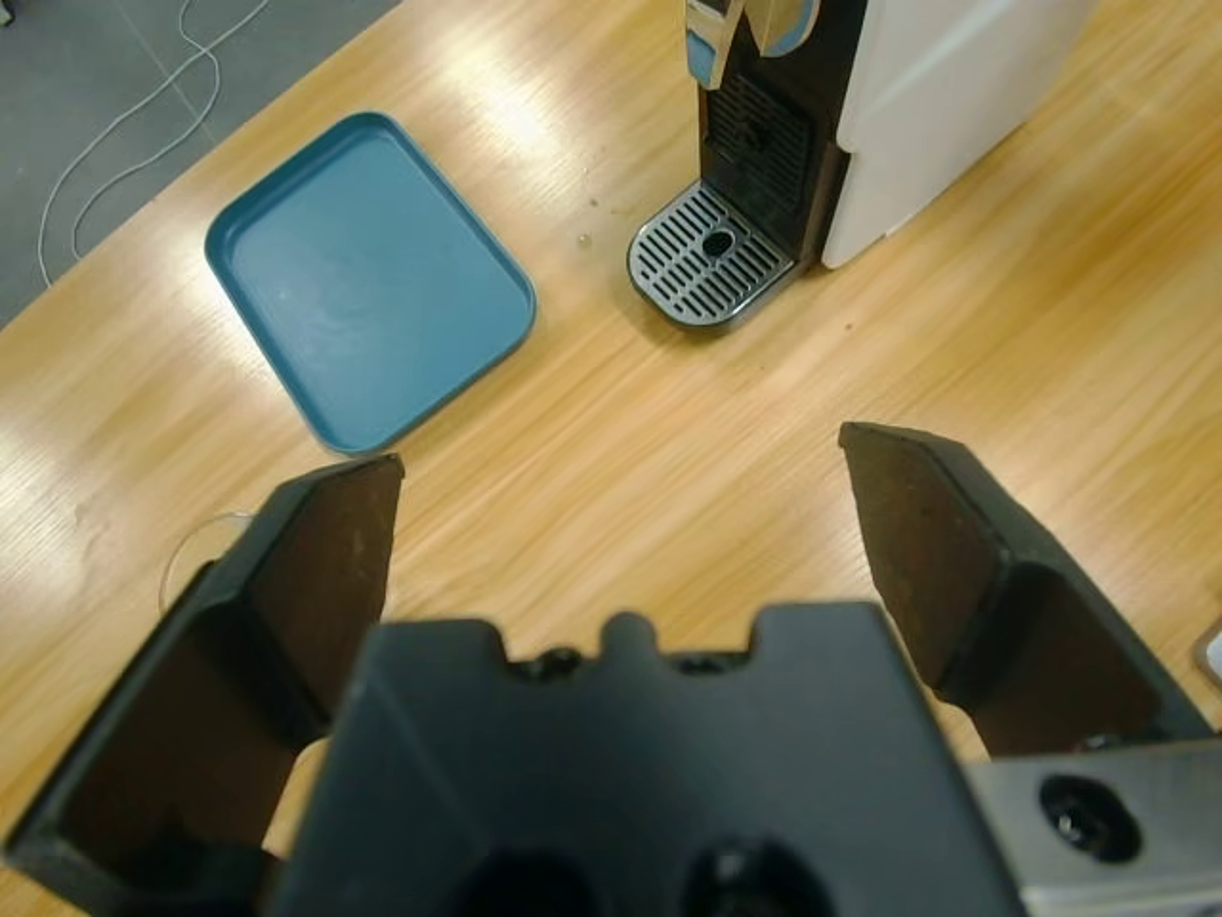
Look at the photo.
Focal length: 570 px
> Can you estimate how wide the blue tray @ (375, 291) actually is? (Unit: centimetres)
17.2cm
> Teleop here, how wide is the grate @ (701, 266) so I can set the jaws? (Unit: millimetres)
82mm
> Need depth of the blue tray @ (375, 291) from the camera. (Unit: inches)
15.4in
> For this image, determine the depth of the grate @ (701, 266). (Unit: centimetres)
33.5cm
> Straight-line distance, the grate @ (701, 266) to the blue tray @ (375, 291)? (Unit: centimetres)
22.5cm
